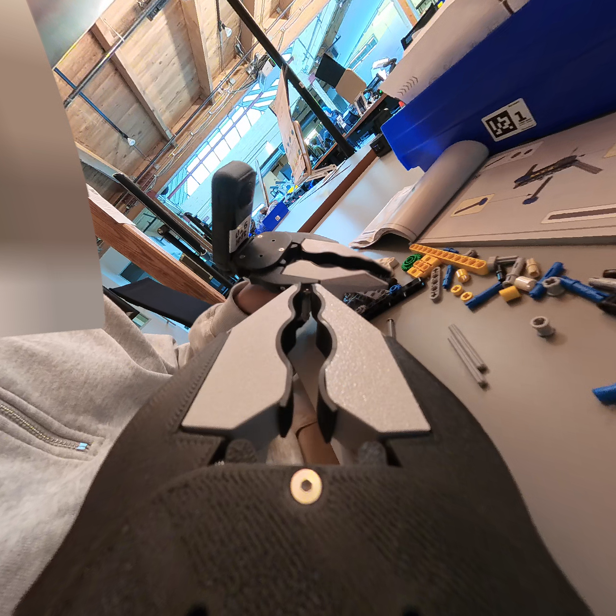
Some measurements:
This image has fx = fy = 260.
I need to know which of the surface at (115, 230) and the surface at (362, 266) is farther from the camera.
surface at (115, 230)

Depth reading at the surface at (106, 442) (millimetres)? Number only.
205

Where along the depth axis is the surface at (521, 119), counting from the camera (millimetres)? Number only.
240

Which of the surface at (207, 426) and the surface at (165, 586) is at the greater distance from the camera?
surface at (207, 426)

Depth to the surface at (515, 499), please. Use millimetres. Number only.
52

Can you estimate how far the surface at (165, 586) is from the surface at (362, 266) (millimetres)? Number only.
250

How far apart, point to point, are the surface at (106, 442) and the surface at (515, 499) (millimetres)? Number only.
262

